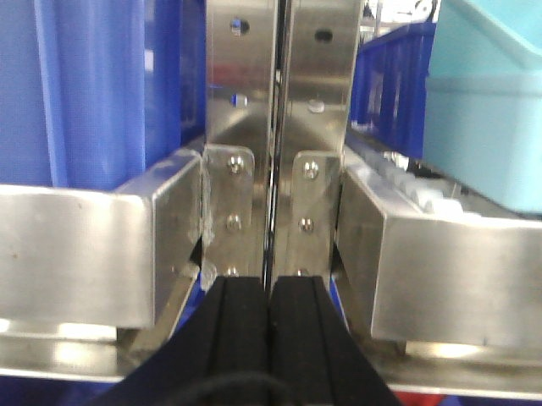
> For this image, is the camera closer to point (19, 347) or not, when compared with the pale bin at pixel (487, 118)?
yes
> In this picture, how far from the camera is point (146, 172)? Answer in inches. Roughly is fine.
10 inches
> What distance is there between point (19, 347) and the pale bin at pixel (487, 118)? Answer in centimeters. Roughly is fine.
37 centimeters
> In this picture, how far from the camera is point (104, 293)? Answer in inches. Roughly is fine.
8 inches
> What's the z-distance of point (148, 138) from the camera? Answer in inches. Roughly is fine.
11 inches
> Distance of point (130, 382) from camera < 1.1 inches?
no
